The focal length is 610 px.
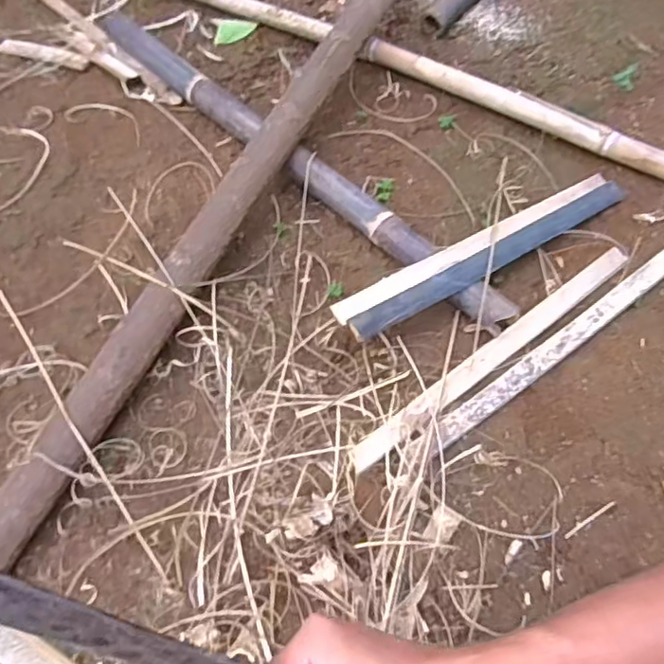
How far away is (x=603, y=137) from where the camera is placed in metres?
0.810

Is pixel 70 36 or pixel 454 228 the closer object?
pixel 454 228

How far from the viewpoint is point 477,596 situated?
2.026ft

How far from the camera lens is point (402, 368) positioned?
744 mm

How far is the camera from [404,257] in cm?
77.1

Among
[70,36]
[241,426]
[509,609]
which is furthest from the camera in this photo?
[70,36]

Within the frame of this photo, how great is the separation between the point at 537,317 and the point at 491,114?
1.096ft

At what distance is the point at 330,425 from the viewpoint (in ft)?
2.352

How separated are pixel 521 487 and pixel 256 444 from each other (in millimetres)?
296

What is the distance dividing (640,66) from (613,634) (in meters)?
0.875

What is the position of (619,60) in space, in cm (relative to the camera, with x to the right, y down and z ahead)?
(44.9, -42.4, 90.3)

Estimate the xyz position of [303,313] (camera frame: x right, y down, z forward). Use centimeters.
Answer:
(-3.6, -2.5, 78.8)

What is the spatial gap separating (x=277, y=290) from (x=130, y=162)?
31.5cm

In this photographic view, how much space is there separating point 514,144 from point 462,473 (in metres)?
0.480

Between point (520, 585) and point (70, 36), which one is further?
point (70, 36)

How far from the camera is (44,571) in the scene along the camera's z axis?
67.0cm

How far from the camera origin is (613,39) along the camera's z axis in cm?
91.2

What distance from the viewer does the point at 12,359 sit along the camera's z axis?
79.4cm

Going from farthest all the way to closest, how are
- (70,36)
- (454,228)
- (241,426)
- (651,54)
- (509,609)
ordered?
(70,36) > (651,54) > (454,228) > (241,426) > (509,609)

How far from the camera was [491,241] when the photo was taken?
2.473 ft

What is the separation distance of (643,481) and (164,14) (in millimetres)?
1026

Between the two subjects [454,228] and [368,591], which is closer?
[368,591]

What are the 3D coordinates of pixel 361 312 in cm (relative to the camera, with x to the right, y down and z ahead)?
(3.4, -2.3, 69.1)
